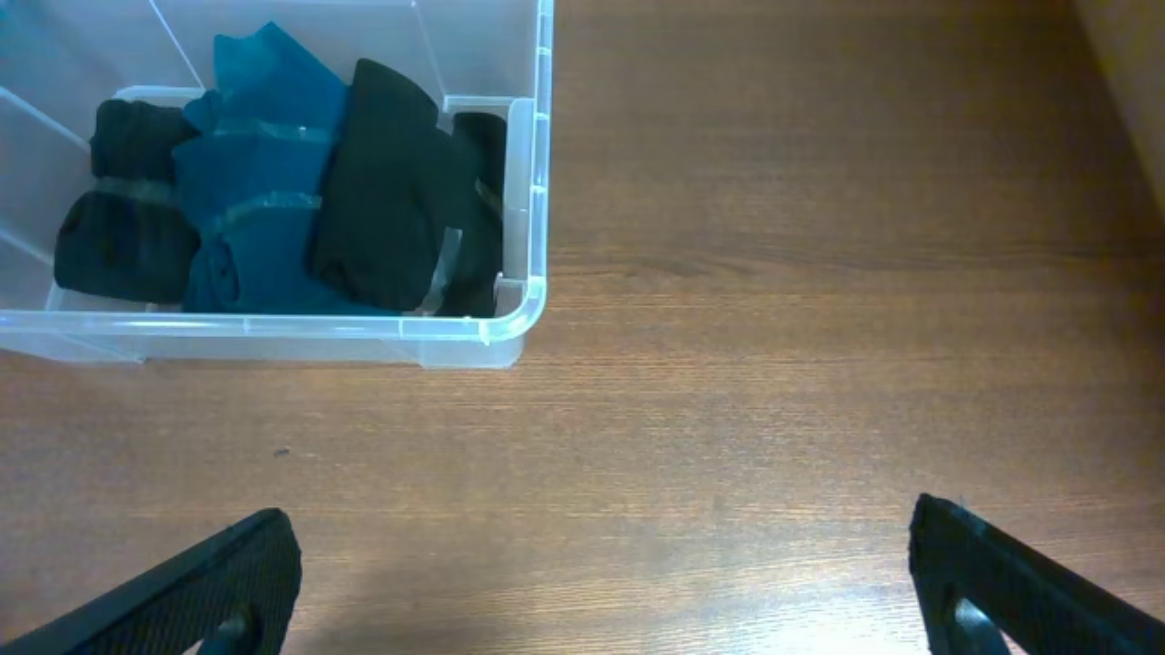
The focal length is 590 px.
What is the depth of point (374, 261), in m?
0.352
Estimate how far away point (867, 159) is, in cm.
51.8
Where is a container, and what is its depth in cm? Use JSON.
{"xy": [91, 51], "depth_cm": 45.7}
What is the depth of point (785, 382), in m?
0.445
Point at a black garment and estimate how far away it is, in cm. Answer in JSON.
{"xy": [128, 239], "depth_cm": 40.9}
